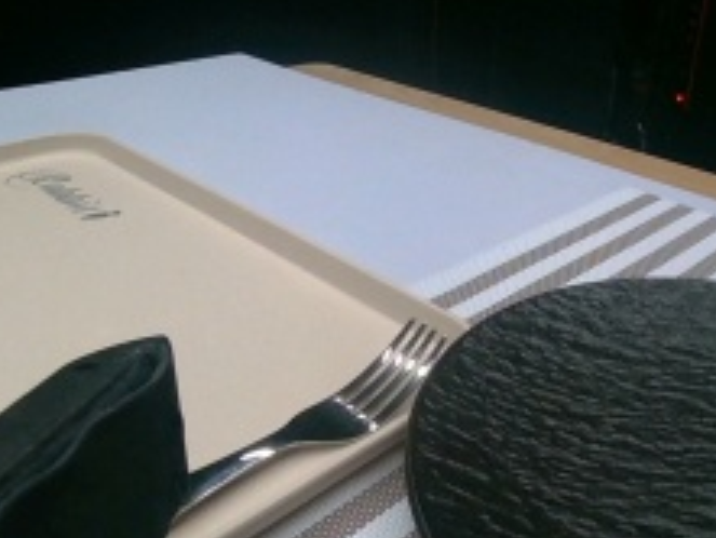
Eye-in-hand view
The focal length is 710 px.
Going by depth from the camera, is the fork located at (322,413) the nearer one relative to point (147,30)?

Yes

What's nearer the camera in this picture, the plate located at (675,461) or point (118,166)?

The plate located at (675,461)

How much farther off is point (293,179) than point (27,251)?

3.3 in

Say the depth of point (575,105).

63.1 in

